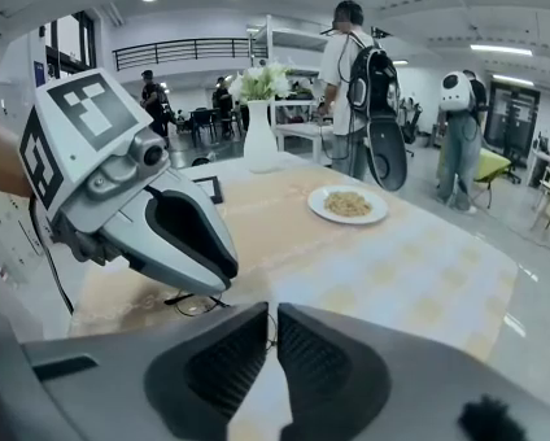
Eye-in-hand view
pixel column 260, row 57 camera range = 2.12 m
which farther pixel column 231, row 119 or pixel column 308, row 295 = Pixel column 231, row 119
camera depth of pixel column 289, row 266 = 0.25 m
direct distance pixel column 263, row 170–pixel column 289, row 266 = 0.38 m
